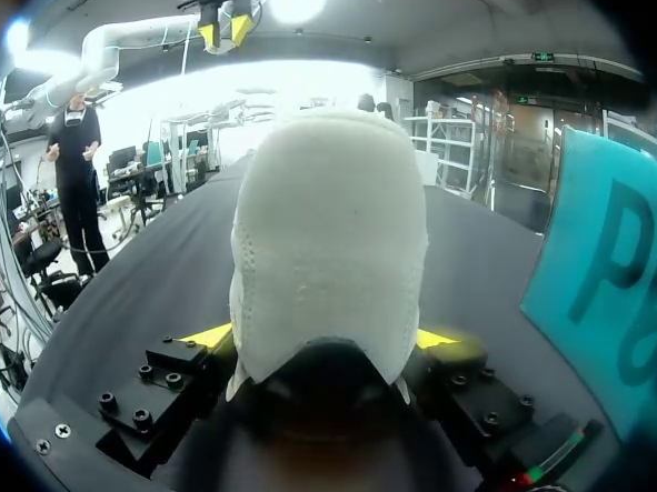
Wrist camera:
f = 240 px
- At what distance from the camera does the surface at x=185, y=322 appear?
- About 0.14 metres.
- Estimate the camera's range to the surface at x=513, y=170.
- The depth is 2.63 metres.
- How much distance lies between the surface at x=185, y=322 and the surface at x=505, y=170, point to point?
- Around 4.01 metres.
